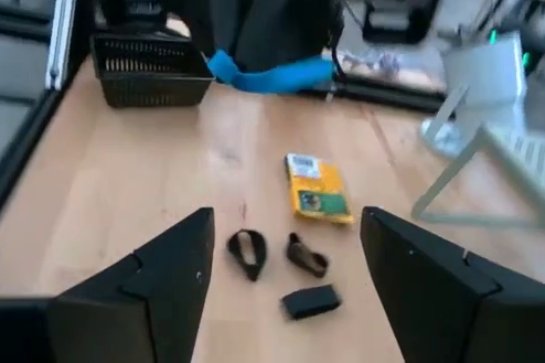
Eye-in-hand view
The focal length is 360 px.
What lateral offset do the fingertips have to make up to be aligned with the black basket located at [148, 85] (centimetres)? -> Roughly 15.6 cm to the left for the black basket located at [148, 85].
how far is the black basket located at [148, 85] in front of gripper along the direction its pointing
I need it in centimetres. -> The black basket located at [148, 85]: 37.8 cm.
